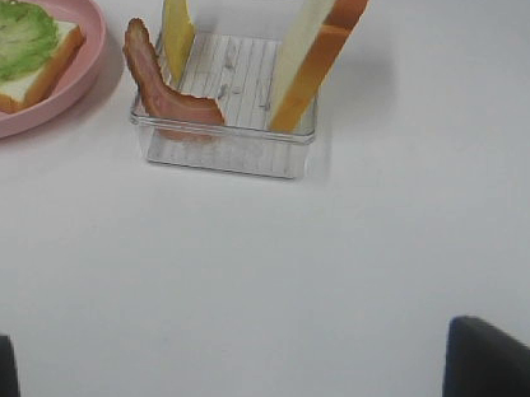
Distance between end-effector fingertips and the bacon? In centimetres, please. 36.4 centimeters.
